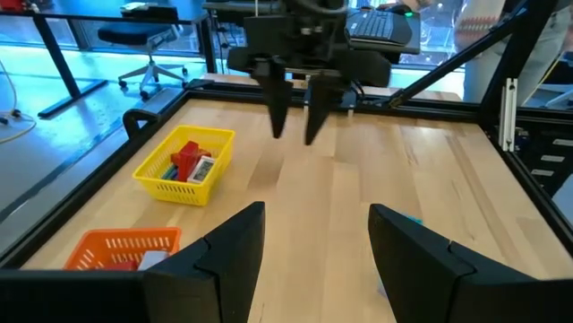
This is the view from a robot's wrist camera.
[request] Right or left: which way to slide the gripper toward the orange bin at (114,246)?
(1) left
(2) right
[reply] 1
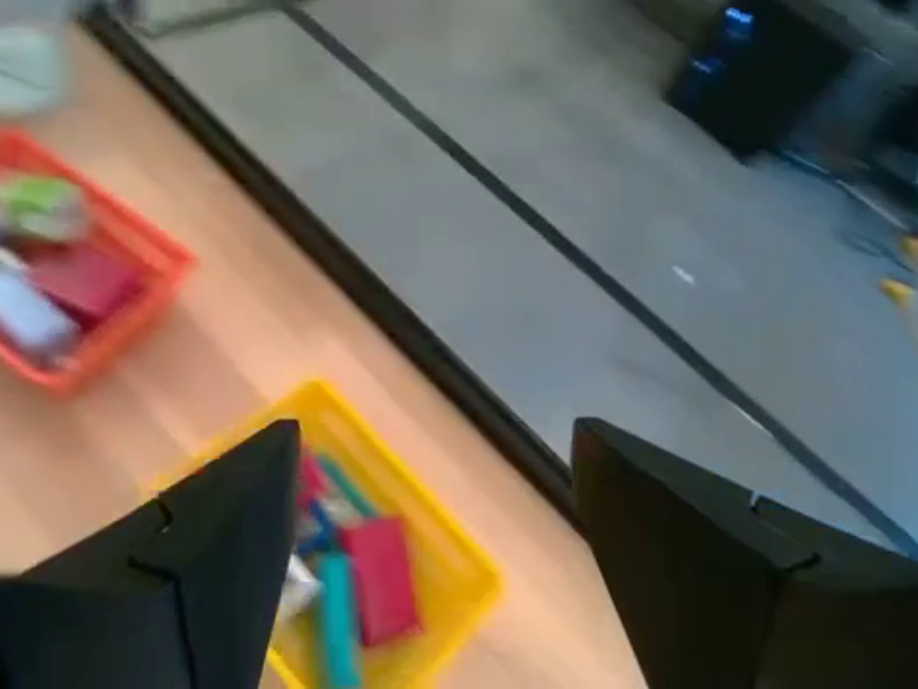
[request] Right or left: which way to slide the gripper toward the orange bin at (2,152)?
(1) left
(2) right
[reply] 1
